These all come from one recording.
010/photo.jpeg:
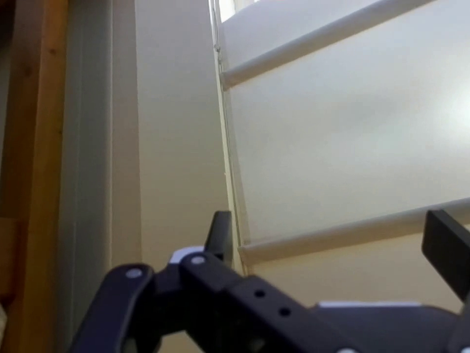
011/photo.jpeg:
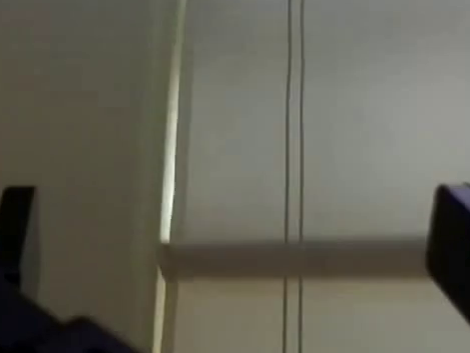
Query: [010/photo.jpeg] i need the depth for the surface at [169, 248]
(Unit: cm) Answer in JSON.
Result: {"estimate_cm": 46.9}
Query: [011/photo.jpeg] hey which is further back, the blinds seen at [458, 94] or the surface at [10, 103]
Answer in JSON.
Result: {"estimate": "surface at [10, 103]"}
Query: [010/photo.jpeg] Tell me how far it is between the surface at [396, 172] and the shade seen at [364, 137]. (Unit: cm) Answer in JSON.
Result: {"estimate_cm": 5.0}
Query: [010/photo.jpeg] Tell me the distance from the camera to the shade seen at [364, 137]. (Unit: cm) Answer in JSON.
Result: {"estimate_cm": 36.8}
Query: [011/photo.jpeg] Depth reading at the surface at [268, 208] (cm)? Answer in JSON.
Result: {"estimate_cm": 41.2}
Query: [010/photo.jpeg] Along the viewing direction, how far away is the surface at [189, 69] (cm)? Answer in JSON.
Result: {"estimate_cm": 52.1}
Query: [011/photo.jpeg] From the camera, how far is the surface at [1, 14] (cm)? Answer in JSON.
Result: {"estimate_cm": 50.9}
